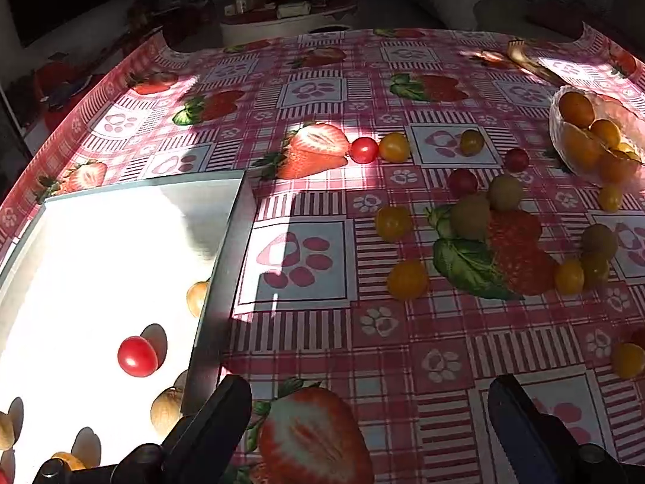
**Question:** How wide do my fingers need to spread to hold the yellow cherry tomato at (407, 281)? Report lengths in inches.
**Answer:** Probably around 0.9 in.

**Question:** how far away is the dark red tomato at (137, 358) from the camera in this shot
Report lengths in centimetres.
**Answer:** Somewhere near 16.0 cm.

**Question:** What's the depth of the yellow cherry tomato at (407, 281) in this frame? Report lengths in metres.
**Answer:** I'd say 0.192 m.

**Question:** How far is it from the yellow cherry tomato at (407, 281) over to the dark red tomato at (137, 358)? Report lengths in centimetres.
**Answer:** It comes to 15.0 cm.

